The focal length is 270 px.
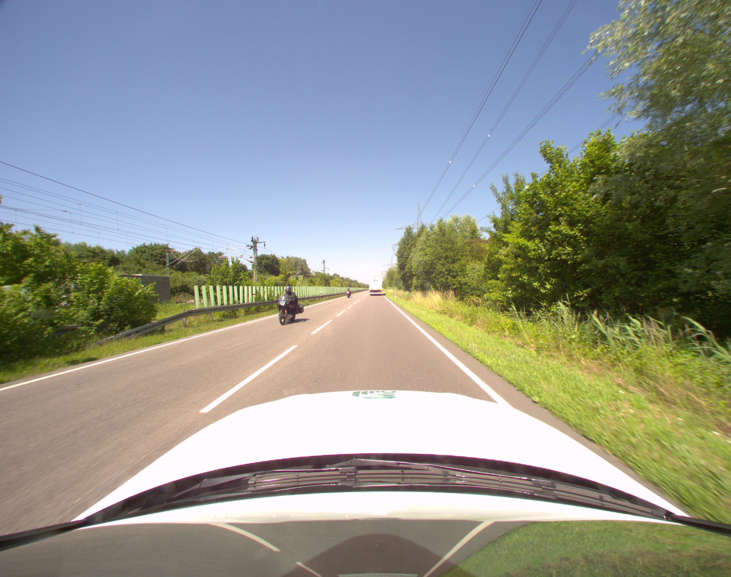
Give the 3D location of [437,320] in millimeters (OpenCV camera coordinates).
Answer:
(2808, 1399, 11544)

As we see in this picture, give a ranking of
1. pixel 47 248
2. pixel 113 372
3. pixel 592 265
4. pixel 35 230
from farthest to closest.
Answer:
pixel 47 248 > pixel 35 230 > pixel 592 265 > pixel 113 372

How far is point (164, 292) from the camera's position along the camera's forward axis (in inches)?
749

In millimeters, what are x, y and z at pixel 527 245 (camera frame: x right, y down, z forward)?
(5728, -1505, 9976)

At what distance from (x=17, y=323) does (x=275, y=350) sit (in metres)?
5.90

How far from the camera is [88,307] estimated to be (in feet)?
31.4

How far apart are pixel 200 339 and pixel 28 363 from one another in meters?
3.43

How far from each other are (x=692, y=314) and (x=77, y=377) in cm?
1442

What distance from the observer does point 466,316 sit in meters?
12.2

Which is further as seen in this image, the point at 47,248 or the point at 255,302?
the point at 255,302

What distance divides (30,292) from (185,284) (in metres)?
46.5

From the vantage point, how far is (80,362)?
6.18 meters

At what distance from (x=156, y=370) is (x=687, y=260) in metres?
12.3

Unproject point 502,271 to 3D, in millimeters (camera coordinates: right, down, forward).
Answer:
(6166, -716, 12756)

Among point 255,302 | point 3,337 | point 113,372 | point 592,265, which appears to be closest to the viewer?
point 113,372

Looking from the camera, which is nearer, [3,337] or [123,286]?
[3,337]

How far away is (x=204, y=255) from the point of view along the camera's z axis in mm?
64571

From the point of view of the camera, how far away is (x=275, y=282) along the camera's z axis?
32.1m

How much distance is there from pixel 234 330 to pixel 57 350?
4.55 meters

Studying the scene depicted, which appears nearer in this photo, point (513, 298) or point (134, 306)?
point (134, 306)

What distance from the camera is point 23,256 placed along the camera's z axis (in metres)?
8.91

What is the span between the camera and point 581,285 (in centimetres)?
934

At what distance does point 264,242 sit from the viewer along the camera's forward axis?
3900cm
